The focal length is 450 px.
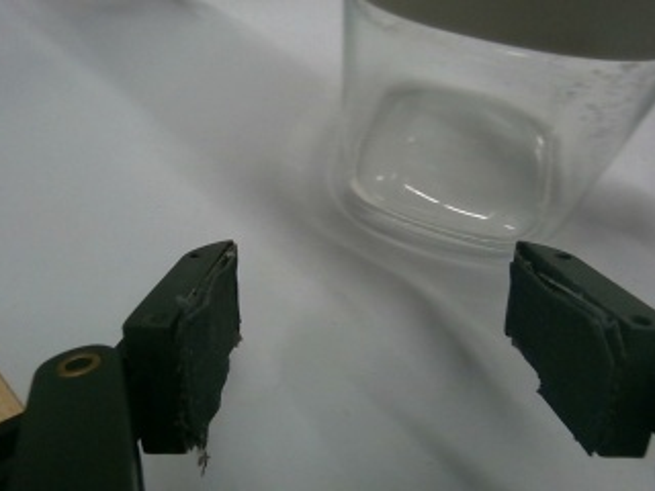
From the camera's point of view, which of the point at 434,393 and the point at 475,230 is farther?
the point at 475,230

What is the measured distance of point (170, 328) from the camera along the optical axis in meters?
0.063

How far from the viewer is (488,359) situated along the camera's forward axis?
0.389 feet

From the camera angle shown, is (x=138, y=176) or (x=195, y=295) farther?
(x=138, y=176)

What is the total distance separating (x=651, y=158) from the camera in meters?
0.154

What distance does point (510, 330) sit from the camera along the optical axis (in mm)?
90

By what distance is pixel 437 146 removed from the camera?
15.9 centimetres

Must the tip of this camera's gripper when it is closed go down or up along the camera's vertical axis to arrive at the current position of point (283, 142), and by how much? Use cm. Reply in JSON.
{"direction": "up", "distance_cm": 4.4}

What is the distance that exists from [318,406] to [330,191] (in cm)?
6.9

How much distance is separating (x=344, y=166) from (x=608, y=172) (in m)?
0.091

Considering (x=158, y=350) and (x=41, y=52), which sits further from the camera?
(x=41, y=52)

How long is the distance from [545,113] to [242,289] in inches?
5.11

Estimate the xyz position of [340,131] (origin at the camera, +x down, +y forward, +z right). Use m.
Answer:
(-0.042, 0.164, 0.005)

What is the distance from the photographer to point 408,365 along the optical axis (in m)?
0.119

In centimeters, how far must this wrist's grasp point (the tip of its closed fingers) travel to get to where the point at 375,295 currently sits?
1.9

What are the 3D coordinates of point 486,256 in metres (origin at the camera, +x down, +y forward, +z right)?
(0.003, 0.135, 0.048)

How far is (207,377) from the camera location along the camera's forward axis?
7.3 centimetres

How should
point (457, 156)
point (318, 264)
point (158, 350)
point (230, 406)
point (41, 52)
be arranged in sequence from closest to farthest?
point (158, 350) < point (230, 406) < point (318, 264) < point (457, 156) < point (41, 52)

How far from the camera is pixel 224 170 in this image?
0.509 ft

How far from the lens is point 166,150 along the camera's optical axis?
161 mm

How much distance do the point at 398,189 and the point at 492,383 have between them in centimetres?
6.7

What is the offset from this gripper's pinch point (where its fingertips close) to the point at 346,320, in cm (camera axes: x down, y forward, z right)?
(1.5, 1.3, -0.5)

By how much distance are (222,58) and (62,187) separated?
8.3 centimetres

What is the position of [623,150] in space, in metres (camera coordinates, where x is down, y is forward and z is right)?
(-0.034, 0.156, 0.106)

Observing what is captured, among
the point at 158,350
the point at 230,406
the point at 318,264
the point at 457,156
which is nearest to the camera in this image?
the point at 158,350

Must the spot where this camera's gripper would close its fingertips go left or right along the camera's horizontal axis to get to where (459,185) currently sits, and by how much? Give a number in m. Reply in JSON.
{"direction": "right", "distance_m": 0.034}

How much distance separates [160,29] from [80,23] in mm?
38
